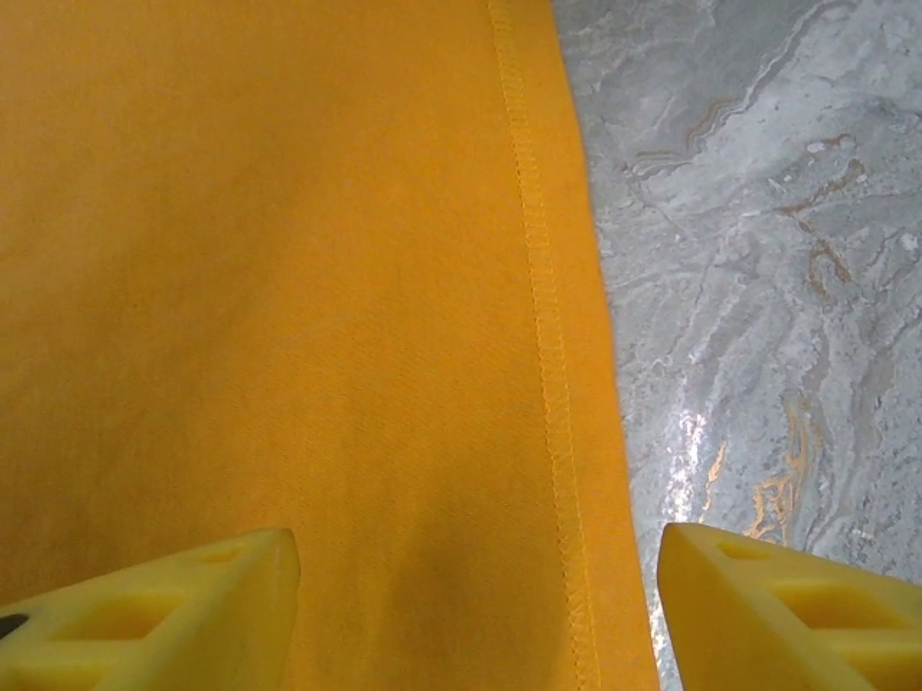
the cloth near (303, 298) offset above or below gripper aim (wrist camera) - 1.7 centimetres up.
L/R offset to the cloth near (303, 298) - 4.7 centimetres to the left.
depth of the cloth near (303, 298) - 15.3 centimetres.
